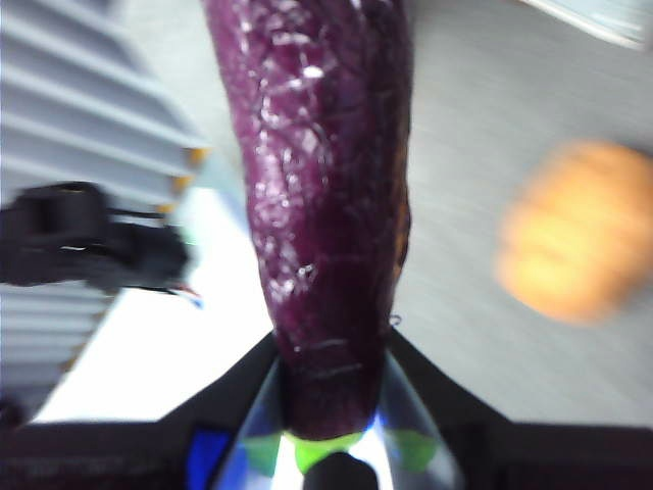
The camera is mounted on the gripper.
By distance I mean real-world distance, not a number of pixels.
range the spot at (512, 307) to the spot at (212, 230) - 299 mm.
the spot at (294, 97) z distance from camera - 72 mm.
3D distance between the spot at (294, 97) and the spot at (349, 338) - 49 mm.
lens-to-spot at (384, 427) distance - 112 mm.
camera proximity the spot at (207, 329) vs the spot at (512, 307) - The spot at (512, 307).
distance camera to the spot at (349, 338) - 95 mm.
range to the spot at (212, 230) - 462 mm.
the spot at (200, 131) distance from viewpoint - 493 mm.
